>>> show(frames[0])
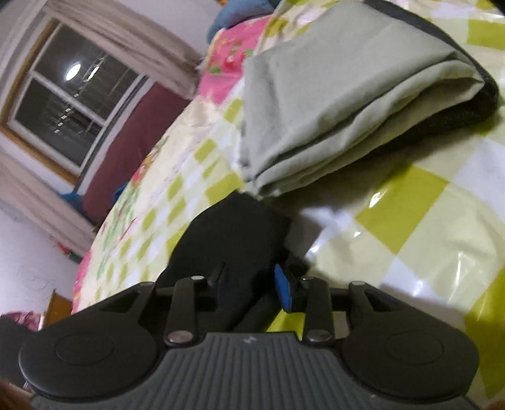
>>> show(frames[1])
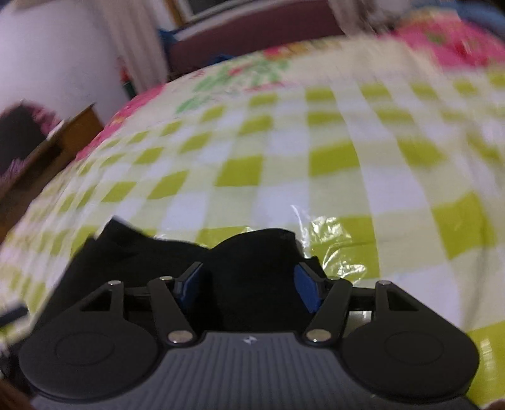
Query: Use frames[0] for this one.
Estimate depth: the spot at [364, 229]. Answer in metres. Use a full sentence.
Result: Measured from the camera, the spot at [364, 229] is 0.15 metres away.
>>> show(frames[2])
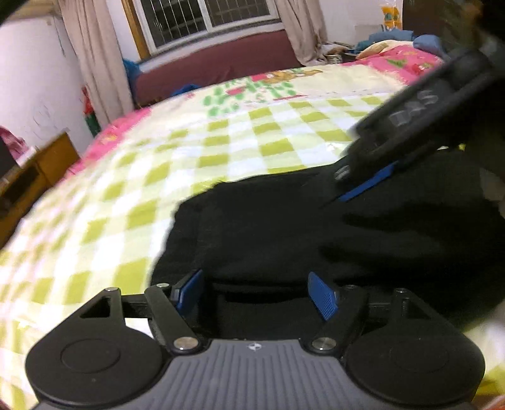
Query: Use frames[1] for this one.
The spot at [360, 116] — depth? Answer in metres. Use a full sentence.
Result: The photo places the spot at [360, 116] at a depth of 0.31 metres.
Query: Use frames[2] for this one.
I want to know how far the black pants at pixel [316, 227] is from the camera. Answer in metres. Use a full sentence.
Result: The distance between the lens and the black pants at pixel [316, 227] is 0.17 metres.
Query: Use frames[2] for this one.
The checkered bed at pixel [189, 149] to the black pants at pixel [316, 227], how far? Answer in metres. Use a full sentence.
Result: A straight line from the checkered bed at pixel [189, 149] to the black pants at pixel [316, 227] would be 0.38 metres long.
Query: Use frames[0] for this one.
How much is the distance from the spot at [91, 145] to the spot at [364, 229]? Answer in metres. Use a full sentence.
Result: The spot at [91, 145] and the spot at [364, 229] sit about 2.74 metres from each other.
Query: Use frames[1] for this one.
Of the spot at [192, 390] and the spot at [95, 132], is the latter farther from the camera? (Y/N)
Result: Y
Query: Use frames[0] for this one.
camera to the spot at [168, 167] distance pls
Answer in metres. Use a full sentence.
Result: The estimated depth of the spot at [168, 167] from the camera is 0.65 metres.
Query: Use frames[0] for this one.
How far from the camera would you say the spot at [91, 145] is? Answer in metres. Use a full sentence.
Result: From the lens, the spot at [91, 145] is about 2.08 metres away.
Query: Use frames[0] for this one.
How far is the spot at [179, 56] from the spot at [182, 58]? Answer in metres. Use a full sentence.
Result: The segment joining the spot at [179, 56] and the spot at [182, 58] has a length of 0.03 metres.
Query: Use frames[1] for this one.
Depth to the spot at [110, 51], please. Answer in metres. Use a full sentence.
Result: The estimated depth of the spot at [110, 51] from the camera is 1.73 metres.
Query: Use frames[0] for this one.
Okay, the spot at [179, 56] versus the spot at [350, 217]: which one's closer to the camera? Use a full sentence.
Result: Out of the spot at [179, 56] and the spot at [350, 217], closest to the camera is the spot at [350, 217].
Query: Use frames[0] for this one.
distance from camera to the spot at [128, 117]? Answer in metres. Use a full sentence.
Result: The spot at [128, 117] appears at a camera distance of 1.91 metres.
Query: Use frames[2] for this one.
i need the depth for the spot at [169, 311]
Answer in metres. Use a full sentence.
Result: The distance between the lens and the spot at [169, 311] is 0.08 metres.
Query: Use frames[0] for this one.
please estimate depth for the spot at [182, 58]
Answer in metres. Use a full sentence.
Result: The spot at [182, 58] has a depth from the camera of 1.72 metres.
